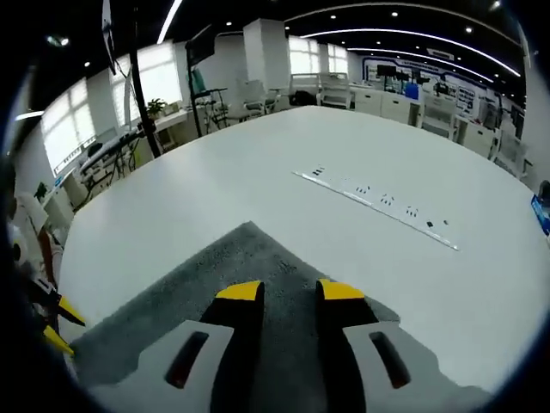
As the crow flies, the towel at (x=172, y=301) to the table at (x=215, y=172) is 26.2 cm.
The camera sees the white power strip at (x=378, y=206) at a depth of 22.5 cm.
In camera coordinates, the table at (x=215, y=172) has a depth of 34.3 cm.
The distance of the white power strip at (x=378, y=206) from pixel (x=243, y=233) is about 18.0 cm.
Pixel (x=427, y=222) and pixel (x=299, y=333) sit about 21.2 cm from each other.
The distance between the camera and the towel at (x=172, y=301) comes out to 13.3 cm.
Along the camera's viewing axis, pixel (x=239, y=52) is 365.3 cm out.
Measured point to point, pixel (x=239, y=52) and pixel (x=207, y=256) are 551.6 cm apart.
